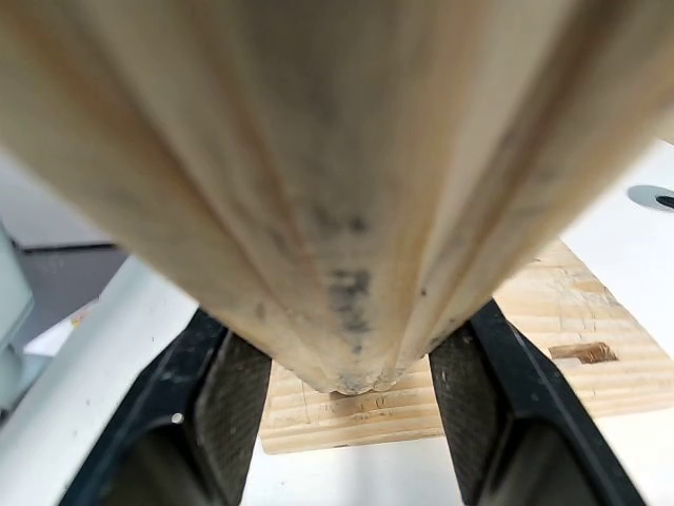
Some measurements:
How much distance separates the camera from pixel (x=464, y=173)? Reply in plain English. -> The camera sees pixel (x=464, y=173) at a depth of 4.5 cm.
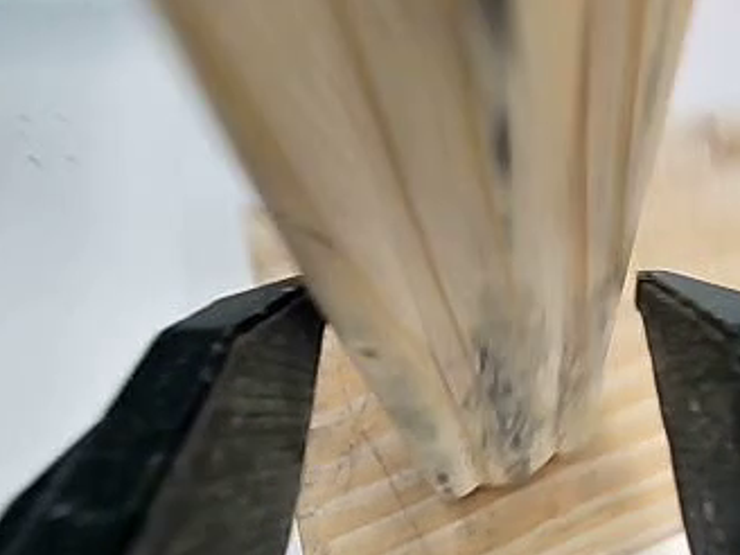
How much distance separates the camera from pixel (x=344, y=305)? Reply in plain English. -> The camera sees pixel (x=344, y=305) at a depth of 8.7 cm.
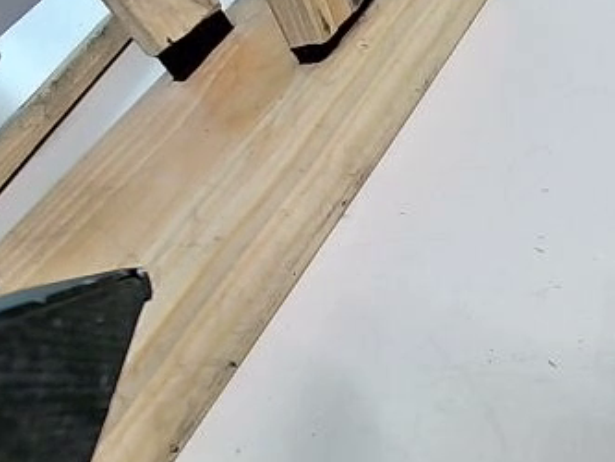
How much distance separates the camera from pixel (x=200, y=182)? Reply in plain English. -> The camera sees pixel (x=200, y=182) at a depth of 20.1 cm.
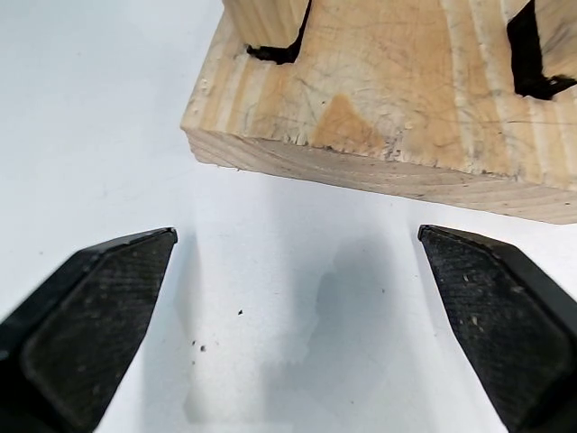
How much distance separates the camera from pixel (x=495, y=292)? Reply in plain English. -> The camera sees pixel (x=495, y=292) at a depth of 6.4 cm.
